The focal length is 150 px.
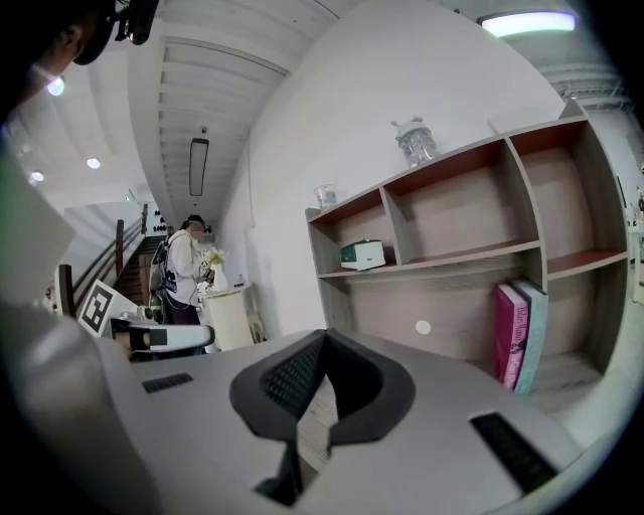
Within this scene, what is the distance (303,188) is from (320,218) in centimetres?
34.9

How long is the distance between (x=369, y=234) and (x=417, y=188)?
0.716ft

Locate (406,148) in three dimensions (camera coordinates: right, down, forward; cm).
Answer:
(21.5, -27.8, 31.7)

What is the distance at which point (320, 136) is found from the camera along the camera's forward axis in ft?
2.136

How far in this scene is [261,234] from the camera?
1.291 meters

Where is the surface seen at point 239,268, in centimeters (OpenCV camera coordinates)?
(-118.2, 17.4, 202.0)

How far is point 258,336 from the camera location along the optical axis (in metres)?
1.594

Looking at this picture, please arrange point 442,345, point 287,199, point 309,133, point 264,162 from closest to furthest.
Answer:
1. point 442,345
2. point 309,133
3. point 287,199
4. point 264,162

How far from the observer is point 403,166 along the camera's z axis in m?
0.409

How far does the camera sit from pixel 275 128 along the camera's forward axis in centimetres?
99.2

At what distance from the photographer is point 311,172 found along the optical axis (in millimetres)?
725

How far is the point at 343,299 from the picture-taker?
2.049 ft

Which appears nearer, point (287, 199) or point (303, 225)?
point (303, 225)

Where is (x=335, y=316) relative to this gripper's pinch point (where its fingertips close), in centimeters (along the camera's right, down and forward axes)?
(5.8, 18.7, 47.2)

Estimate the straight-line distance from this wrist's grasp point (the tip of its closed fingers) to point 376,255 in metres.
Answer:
0.329

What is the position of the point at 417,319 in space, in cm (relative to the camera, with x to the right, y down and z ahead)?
(30.3, 20.4, 42.4)

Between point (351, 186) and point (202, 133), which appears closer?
point (351, 186)

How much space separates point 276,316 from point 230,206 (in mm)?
1994

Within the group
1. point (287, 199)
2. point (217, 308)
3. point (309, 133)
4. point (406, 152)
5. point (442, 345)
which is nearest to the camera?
point (406, 152)

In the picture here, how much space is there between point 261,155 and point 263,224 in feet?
2.205

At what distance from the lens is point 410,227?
1.390 feet

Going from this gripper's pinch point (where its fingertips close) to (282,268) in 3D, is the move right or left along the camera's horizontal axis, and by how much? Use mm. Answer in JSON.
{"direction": "left", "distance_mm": 277}

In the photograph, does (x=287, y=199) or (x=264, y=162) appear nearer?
(x=287, y=199)

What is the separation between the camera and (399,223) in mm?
378

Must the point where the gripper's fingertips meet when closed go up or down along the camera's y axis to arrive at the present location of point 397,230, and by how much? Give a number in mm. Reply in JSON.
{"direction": "up", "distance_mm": 116}

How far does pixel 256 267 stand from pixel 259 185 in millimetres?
791

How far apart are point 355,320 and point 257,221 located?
121.1cm
